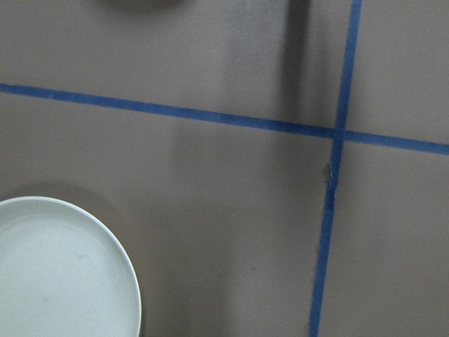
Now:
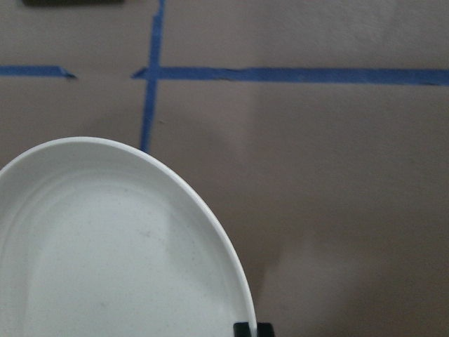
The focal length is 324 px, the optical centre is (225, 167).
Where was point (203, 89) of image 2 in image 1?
out of view
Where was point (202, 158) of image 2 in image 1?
out of view
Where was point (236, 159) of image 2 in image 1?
out of view
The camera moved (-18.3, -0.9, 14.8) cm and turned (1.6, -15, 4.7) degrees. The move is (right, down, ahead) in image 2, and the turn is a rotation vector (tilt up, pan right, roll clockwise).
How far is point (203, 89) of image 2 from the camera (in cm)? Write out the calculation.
Match in image 1: out of view, so can't triangulate
Depth ≈ 25.5 cm
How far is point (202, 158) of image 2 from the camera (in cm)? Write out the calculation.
Match in image 1: out of view, so can't triangulate
Depth ≈ 25.2 cm
